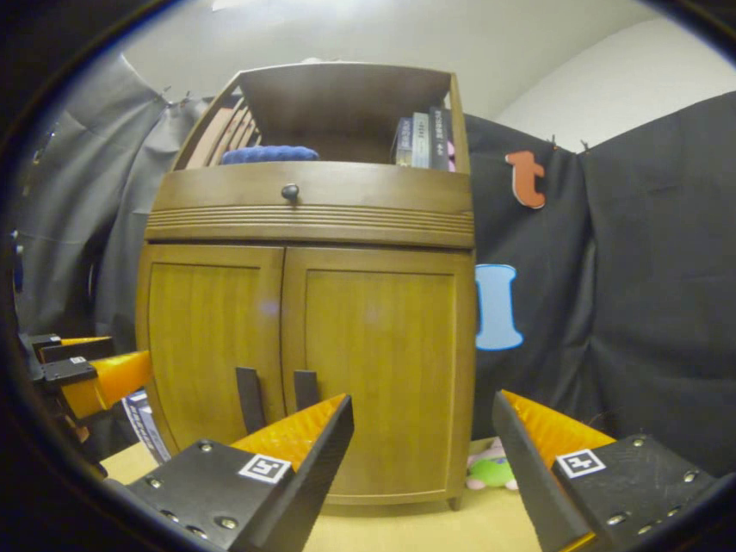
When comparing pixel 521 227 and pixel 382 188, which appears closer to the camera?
pixel 382 188

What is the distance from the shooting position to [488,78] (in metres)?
1.589

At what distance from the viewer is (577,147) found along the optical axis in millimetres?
1060

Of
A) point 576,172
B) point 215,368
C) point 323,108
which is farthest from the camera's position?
point 576,172

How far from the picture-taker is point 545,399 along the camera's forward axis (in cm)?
76.5

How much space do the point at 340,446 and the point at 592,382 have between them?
3.791ft

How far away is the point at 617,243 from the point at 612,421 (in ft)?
2.681

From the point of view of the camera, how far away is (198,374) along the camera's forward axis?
36.1 centimetres

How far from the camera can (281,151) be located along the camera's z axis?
0.447 meters

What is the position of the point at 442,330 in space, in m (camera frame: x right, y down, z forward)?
(0.110, 0.092, 0.392)

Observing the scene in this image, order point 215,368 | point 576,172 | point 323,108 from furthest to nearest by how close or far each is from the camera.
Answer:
point 576,172 → point 323,108 → point 215,368

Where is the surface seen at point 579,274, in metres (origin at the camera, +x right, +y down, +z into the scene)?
(0.818, -0.013, 0.846)

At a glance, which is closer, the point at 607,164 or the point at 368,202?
the point at 368,202

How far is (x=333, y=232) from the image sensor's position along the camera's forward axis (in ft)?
1.299

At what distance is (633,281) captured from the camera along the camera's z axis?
0.663m

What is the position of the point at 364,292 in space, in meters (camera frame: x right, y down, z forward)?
(-0.005, 0.026, 0.395)

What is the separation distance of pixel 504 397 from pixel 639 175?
1.274 m

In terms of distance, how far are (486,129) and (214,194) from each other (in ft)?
3.483

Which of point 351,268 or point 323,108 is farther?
point 323,108

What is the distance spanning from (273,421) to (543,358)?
0.883m

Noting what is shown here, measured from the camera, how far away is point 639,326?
599 millimetres

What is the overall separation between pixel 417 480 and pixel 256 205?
1.936 feet

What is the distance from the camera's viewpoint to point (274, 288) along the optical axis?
0.386m
